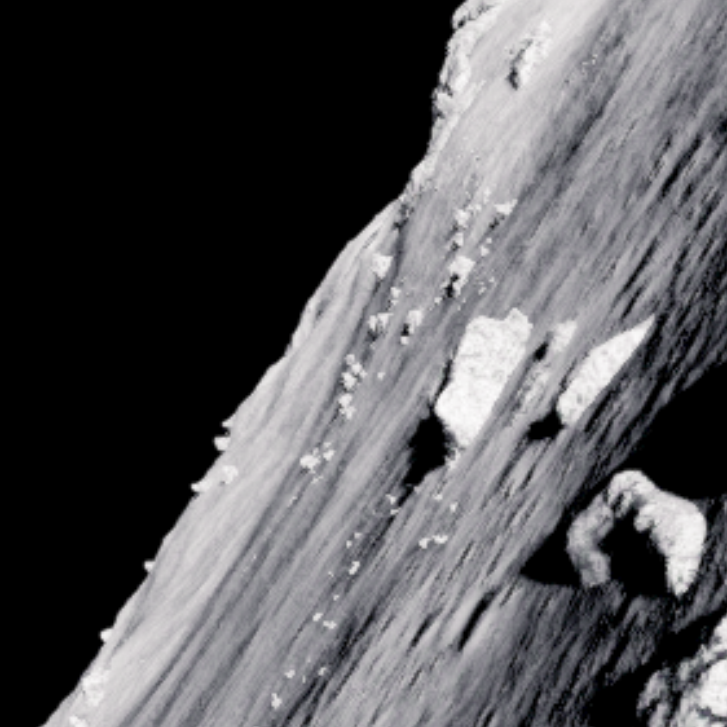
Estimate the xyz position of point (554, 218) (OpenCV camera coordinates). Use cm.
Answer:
(1041, -747, 4494)

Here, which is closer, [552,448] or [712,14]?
[552,448]

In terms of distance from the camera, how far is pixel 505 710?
12449mm

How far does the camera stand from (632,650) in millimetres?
9770

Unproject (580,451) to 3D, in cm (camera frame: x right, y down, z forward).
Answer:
(480, 193, 1761)

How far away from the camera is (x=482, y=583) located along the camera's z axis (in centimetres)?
1788

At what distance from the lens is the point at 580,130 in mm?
58667

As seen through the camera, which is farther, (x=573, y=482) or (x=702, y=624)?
(x=573, y=482)

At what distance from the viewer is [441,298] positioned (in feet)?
237

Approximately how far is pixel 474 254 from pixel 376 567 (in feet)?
150

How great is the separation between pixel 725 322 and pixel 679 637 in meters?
7.47

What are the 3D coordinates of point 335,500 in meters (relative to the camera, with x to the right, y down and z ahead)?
(-1.57, 8.83, 52.55)

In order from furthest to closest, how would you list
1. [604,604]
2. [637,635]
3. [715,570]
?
[604,604] > [637,635] > [715,570]

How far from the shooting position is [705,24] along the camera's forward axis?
3950 centimetres

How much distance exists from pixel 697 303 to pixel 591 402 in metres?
3.58

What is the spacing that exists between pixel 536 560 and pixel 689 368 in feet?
15.5

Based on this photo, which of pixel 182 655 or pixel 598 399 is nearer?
pixel 598 399

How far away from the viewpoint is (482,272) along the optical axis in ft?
194

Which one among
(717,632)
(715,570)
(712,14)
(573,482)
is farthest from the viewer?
(712,14)

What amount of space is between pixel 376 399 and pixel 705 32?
39.2 metres

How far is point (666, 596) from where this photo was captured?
983 centimetres

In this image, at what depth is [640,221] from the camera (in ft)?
90.0

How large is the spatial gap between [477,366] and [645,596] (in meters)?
19.2
